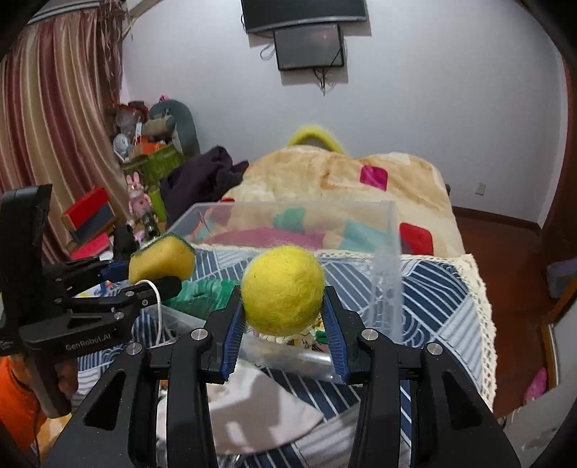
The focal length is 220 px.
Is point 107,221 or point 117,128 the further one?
point 117,128

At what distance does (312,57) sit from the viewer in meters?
0.94

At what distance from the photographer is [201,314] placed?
180 mm

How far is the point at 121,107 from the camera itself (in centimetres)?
129.3

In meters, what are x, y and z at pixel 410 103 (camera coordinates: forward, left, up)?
(0.980, -0.765, 0.811)

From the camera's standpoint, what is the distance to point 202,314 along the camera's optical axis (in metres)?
0.18

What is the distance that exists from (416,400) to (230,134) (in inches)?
67.29

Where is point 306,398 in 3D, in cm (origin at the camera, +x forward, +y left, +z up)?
(14.5, -1.9, -12.8)

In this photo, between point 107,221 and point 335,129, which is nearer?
point 107,221

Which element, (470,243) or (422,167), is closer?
(422,167)

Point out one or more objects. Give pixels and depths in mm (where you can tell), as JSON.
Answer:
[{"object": "ball", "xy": [283, 290], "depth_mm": 104}, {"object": "bin", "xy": [388, 274]}]

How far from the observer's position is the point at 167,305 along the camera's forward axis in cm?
18.0

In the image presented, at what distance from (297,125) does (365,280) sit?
4.427 ft

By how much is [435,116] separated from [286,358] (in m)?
1.50

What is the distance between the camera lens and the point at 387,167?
23.69 inches

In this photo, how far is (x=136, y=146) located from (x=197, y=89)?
61.2cm

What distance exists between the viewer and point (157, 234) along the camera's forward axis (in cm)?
85.2

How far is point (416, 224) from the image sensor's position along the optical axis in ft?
1.50
